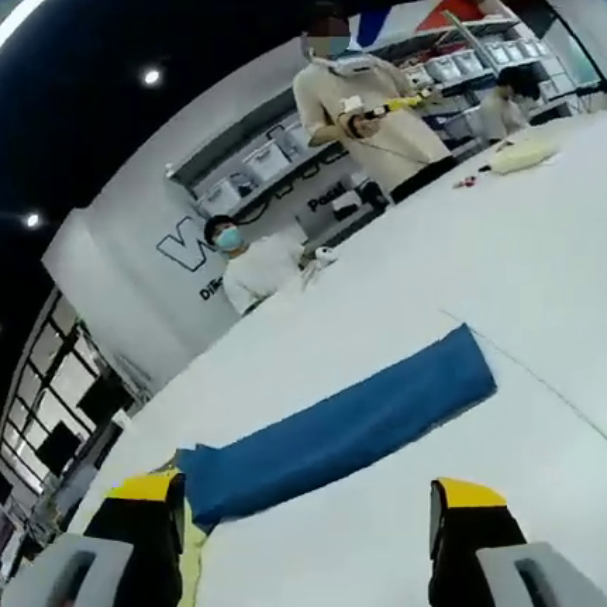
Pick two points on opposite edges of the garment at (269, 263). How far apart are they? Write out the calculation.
Physical span ~ 49.9 cm
Endpoints: (227, 296), (295, 243)
Span in pixels = sqrt((295 - 227)**2 + (296 - 243)**2) = 86 px
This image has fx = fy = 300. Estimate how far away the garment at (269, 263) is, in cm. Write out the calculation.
Distance = focal length * physical span / span in pixels = 300 * 49.9 / 86 = 174.1 cm
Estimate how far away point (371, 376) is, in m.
0.282
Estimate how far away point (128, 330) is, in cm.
254.2
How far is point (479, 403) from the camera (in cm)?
17.2
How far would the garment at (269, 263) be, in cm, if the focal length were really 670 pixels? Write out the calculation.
Distance = focal length * physical span / span in pixels = 670 * 49.9 / 86 = 388.8 cm
